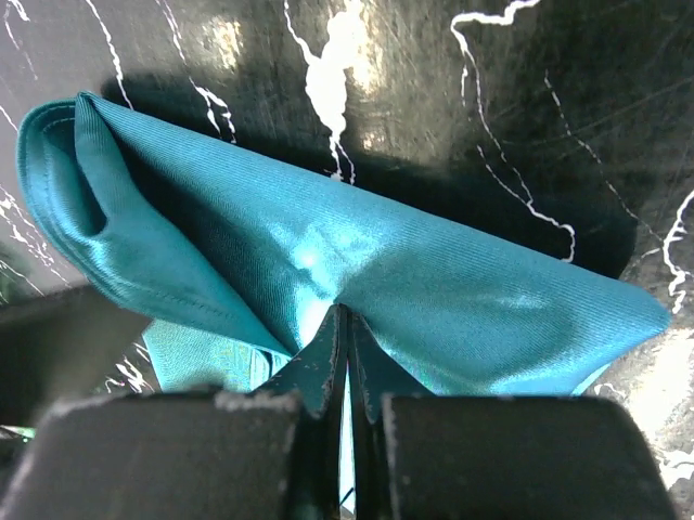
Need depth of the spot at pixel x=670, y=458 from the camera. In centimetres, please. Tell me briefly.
About 13.6 centimetres.
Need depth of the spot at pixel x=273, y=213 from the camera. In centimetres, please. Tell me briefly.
About 12.3 centimetres.
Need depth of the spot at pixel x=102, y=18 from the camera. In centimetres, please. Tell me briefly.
About 11.5 centimetres.
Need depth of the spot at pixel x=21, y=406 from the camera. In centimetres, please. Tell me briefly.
About 12.2 centimetres.
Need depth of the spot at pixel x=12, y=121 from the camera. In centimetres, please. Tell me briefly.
About 15.9 centimetres.
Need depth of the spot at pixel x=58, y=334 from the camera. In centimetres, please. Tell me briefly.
About 12.9 centimetres.
